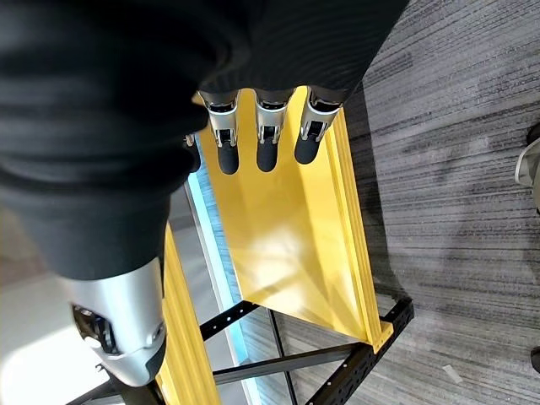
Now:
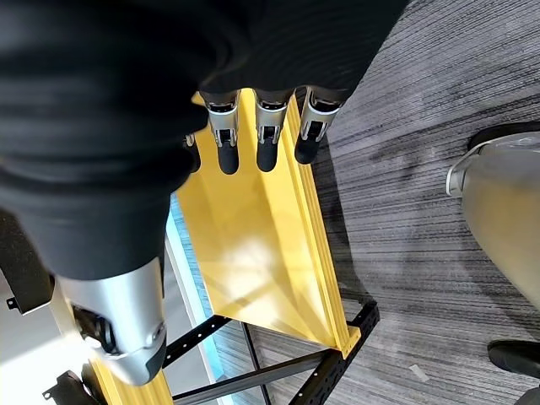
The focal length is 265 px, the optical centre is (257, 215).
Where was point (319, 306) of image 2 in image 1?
[351, 299]
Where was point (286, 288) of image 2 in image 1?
[317, 278]
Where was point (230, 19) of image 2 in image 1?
on the gripper
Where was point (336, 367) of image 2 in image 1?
[366, 361]
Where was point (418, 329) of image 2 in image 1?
[455, 329]
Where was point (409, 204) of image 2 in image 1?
[456, 198]
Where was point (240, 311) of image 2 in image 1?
[267, 299]
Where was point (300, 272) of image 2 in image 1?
[334, 263]
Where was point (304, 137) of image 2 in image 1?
on the gripper
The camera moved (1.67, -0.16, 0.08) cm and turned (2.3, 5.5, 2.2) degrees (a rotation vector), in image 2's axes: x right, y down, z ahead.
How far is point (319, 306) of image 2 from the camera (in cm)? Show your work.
In image 1: (351, 299)
Lens distortion: small
Without the rotation = (351, 299) rotated by (-2.3, -5.5, -2.2) degrees = (328, 305)
Shift in x = 328 − 319 = 9 px, too small to triangulate
Estimated depth ≈ 50.9 cm
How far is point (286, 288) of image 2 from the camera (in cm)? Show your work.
In image 1: (317, 278)
Lens distortion: small
Without the rotation = (317, 278) rotated by (-2.3, -5.5, -2.2) degrees = (294, 286)
Shift in x = 294 − 286 = 8 px, too small to triangulate
Estimated depth ≈ 56.7 cm
